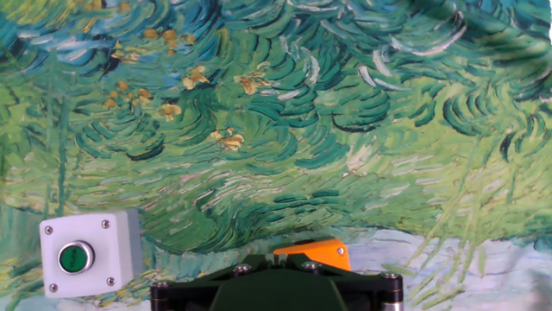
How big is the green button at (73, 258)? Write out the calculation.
Actual span: about 2.4 cm
Edges: (60, 265), (85, 253)
Apparent span = sqrt((85 - 60)^2 + (265 - 253)^2) = 28 px
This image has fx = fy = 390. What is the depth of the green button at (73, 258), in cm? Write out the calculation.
Distance = focal length * actual span / apparent span = 390 * 2.4 / 28 = 33.4 cm
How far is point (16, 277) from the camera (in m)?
0.43
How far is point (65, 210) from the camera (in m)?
0.43
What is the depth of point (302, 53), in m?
0.46
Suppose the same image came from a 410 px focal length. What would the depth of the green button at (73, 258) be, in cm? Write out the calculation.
Distance = focal length * actual span / apparent span = 410 * 2.4 / 28 = 35.1 cm
